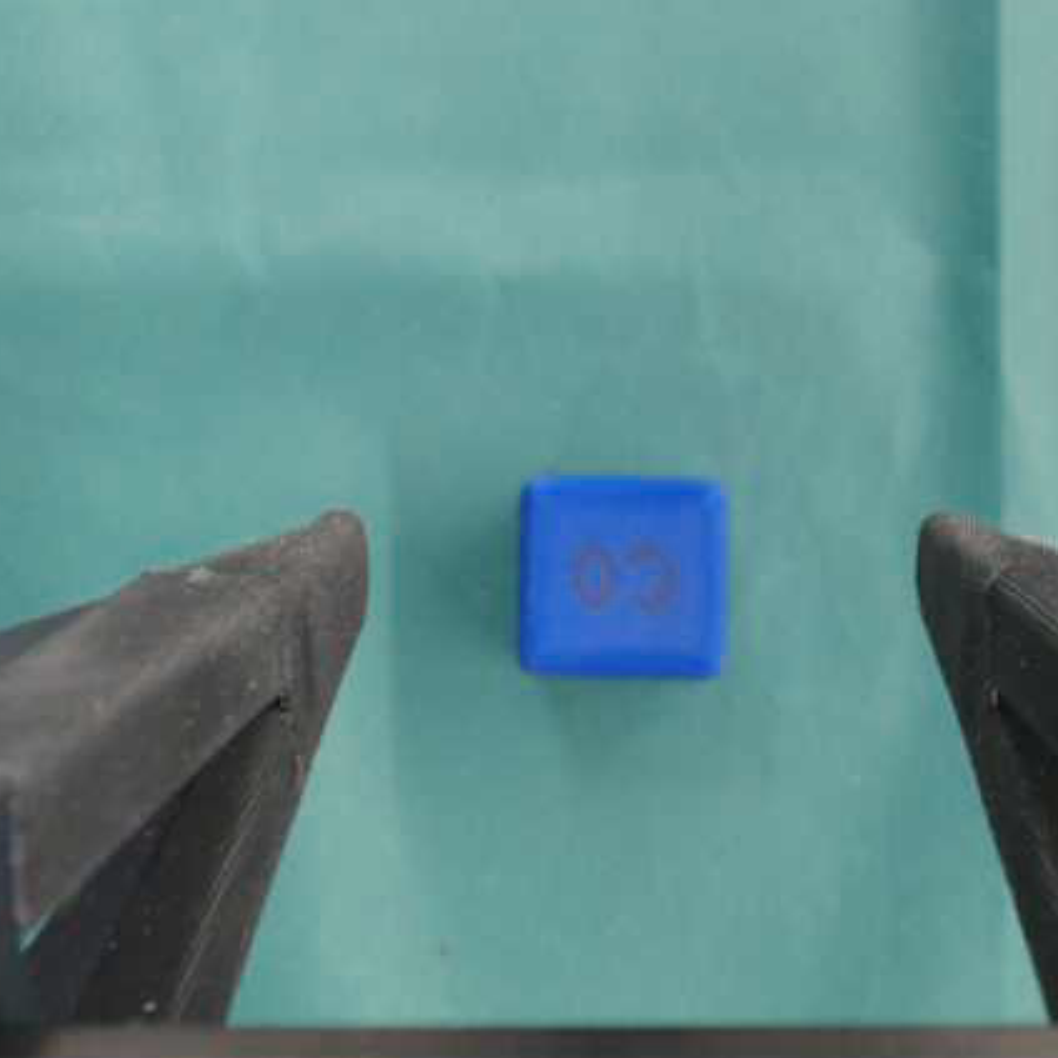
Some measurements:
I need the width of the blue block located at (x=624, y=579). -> I'd say 0.04 metres.
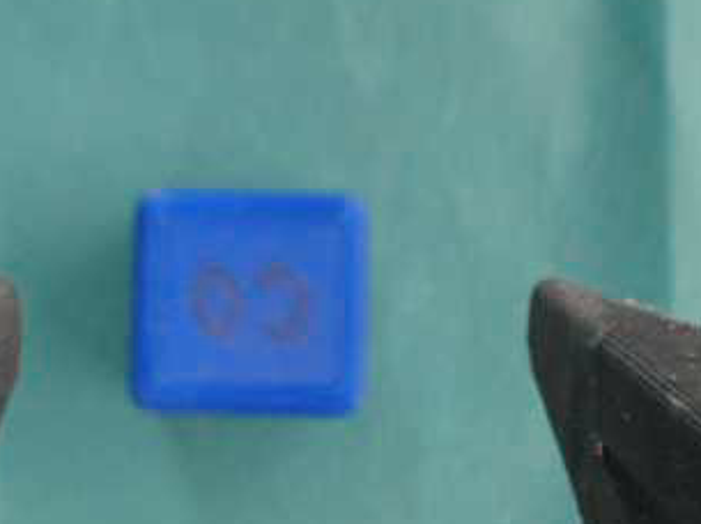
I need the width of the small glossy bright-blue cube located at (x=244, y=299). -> I'd say 0.04 metres.
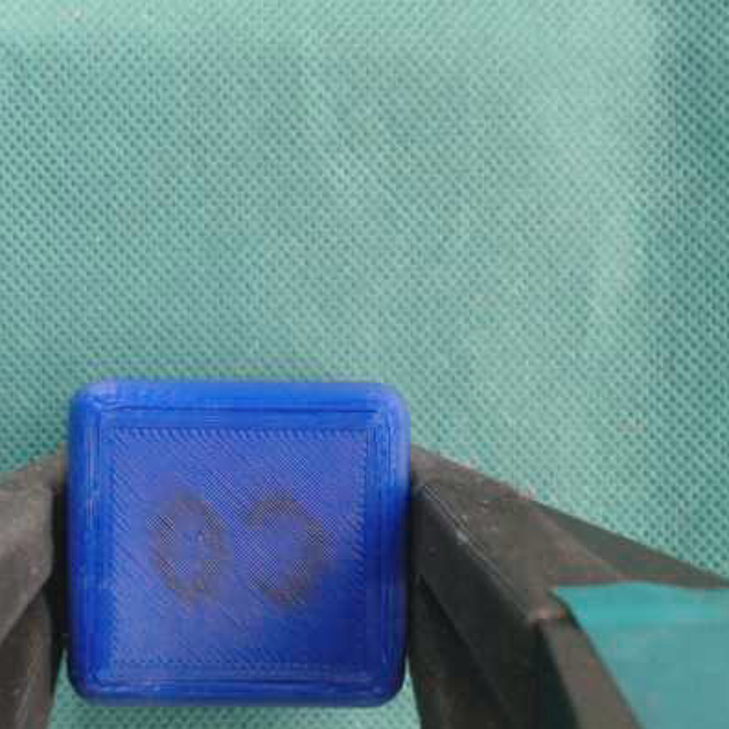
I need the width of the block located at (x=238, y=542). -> I'd say 0.04 metres.
